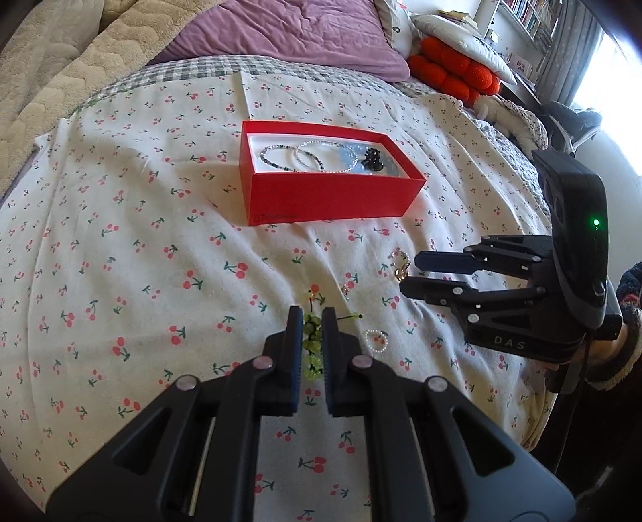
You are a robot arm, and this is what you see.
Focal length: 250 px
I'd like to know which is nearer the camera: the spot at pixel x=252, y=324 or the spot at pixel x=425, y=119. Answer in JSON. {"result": "spot at pixel x=252, y=324"}
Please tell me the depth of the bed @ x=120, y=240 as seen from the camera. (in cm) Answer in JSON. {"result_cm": 16.4}
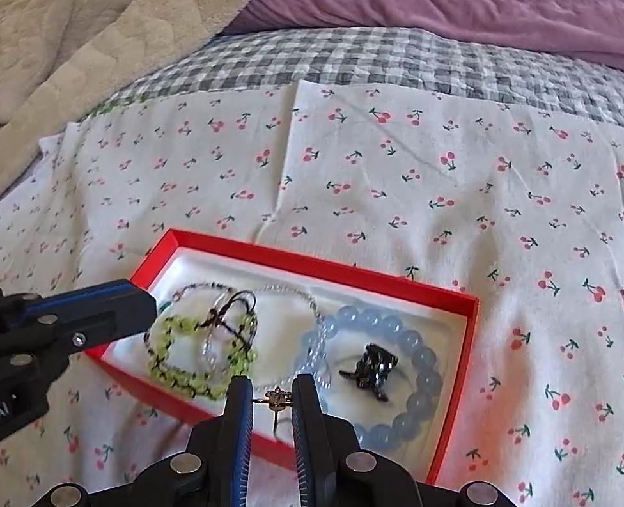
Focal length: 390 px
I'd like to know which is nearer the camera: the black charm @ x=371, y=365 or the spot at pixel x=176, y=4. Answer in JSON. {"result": "black charm @ x=371, y=365"}
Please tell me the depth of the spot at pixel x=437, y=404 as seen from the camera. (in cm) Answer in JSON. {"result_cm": 15.2}
